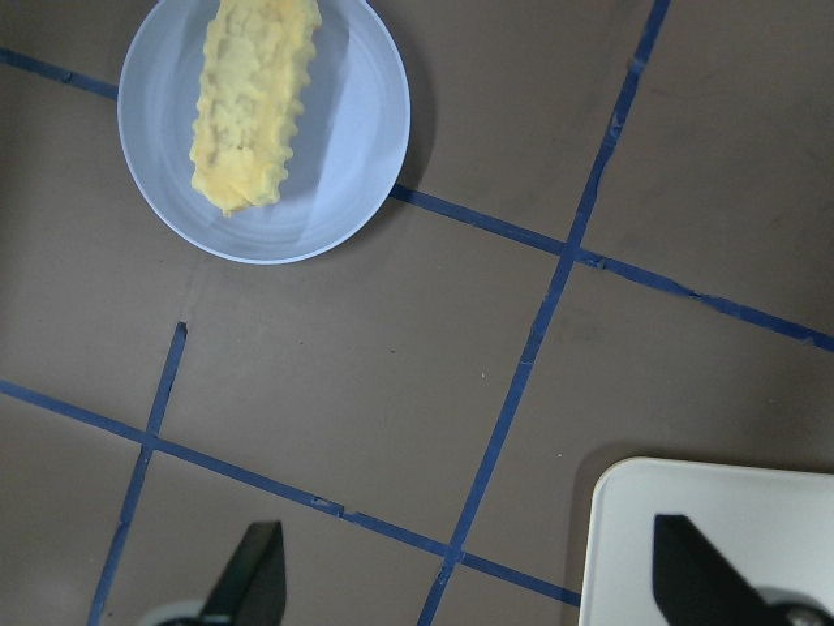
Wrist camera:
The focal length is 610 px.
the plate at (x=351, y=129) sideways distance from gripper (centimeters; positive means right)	-6
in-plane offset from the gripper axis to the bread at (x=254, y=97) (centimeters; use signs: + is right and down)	[-12, -17]
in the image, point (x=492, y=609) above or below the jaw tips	below
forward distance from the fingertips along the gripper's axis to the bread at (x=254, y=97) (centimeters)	24
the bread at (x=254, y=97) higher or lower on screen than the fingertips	higher
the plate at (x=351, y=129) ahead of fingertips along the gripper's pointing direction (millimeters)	280
